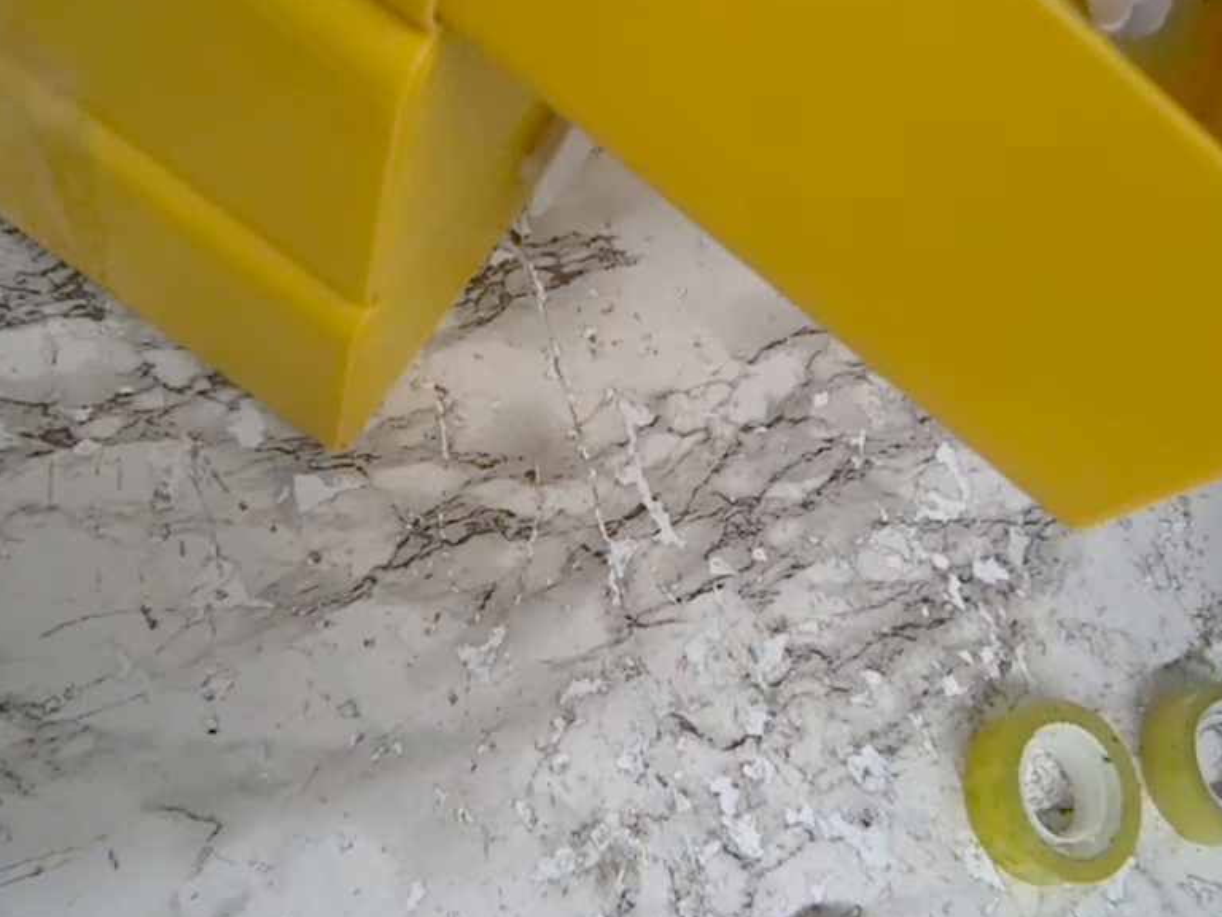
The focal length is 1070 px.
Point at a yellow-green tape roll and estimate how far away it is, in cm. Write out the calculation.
Position in the image: (1049, 752)
Endpoints: (966, 793), (1143, 793)
Apparent size = 1143 - 966 = 177 px
Actual size ~ 5.2 cm
Distance from the camera = focal length * actual size / apparent size = 1070 * 5.2 / 177 = 31.4 cm
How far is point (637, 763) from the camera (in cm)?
28.7
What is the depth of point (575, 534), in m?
0.301
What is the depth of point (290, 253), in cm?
20.9
